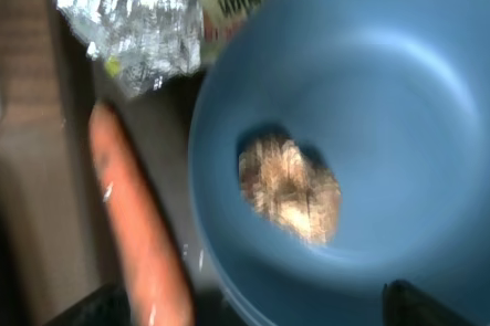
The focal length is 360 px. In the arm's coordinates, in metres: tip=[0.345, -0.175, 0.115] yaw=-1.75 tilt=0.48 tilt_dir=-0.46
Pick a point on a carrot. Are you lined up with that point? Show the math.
Carrot: at (155, 281)
Spot straight below the gripper: (230, 241)
Error right in the image ≈ -0.037 m
Error up in the image ≈ -0.022 m
Image right, in the arm's axes = (cos(yaw), sin(yaw)) = (cos(-1.75), sin(-1.75)) = (-0.178, -0.984)
Image up, in the arm's axes = (-sin(yaw), cos(yaw)) = (0.984, -0.178)
Move = error right * image right + error up * image up = -0.037 * (-0.178, -0.984) + (-0.022) * (0.984, -0.178) = (-0.015, 0.040) m
Target = tip + move = (0.345, -0.175) + (-0.015, 0.040) = (0.330, -0.135) m
Distance to move = sqrt((-0.015)^2 + 0.040^2) = 0.043 m
Lined up (within 0.02 m)? 0.043 >= 0.02, so no
